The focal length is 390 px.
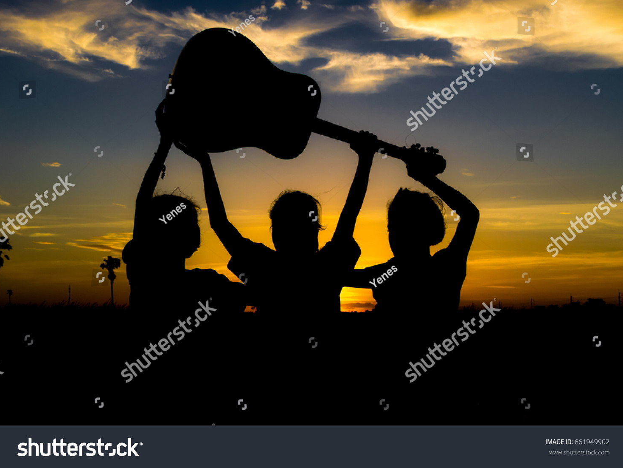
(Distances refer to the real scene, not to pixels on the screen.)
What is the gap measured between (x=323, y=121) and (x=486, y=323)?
2157 millimetres

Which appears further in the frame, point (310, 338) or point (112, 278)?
point (112, 278)

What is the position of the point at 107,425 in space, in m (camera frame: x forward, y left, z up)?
(2.35, 1.23, -1.15)

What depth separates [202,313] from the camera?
2.26 m

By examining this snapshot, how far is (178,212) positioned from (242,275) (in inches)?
23.3

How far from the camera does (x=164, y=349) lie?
7.25 feet

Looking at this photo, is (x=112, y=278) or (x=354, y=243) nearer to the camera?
(x=354, y=243)

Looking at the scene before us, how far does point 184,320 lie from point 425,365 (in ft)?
4.63

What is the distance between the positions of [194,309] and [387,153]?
149 cm

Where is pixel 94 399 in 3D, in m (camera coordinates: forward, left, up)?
(2.52, 1.40, -1.07)

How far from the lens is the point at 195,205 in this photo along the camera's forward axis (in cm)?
258

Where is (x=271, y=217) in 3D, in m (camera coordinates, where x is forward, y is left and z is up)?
(2.43, 0.25, 0.10)

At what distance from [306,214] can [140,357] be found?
124 cm

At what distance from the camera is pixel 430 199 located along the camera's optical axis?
2.57m

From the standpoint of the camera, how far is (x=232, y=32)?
7.64 feet

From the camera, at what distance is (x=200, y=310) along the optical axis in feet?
7.38

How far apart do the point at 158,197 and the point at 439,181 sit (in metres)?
1.76

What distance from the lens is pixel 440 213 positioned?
8.44ft

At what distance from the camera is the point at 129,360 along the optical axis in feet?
7.38

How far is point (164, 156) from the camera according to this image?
220 centimetres
